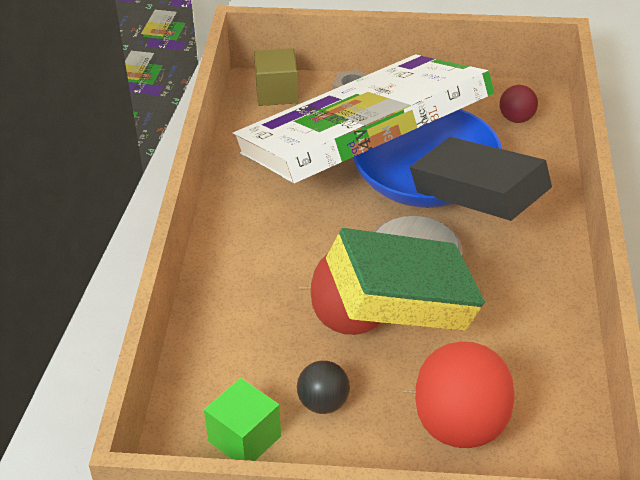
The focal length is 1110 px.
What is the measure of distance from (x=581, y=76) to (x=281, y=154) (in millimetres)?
337

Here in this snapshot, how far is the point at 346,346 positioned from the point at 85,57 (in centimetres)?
99.1

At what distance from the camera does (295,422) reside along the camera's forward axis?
2.942ft

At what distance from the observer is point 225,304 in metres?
0.99

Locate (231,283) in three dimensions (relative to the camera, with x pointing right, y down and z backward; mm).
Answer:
(-80, 39, -1010)

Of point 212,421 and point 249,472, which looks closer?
point 249,472

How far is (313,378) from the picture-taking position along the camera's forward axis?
0.88m

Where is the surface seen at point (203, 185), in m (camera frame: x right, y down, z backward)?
(-0.116, -0.054, -1.109)

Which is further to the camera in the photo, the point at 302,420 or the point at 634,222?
the point at 634,222

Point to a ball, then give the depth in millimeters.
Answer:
(518, 103), 1146 millimeters

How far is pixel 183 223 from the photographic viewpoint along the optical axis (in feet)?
3.36

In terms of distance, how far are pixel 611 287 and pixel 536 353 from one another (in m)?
0.08

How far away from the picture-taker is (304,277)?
1.01 m

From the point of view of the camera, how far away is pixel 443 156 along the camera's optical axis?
3.369ft

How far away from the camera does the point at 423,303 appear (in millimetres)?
866

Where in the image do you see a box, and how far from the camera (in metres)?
(481, 177), 0.976 metres

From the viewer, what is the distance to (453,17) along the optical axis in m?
1.19

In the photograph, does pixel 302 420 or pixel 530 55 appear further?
pixel 530 55

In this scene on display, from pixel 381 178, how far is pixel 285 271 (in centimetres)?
15.3
